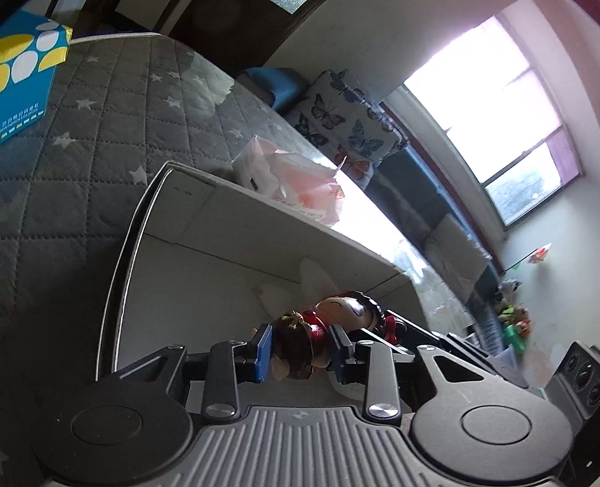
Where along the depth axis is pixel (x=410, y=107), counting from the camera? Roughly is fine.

2.1 m

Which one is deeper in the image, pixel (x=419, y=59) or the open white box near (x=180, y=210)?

pixel (x=419, y=59)

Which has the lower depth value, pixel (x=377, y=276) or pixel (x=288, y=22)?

pixel (x=377, y=276)

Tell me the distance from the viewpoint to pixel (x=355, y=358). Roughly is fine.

0.1 m

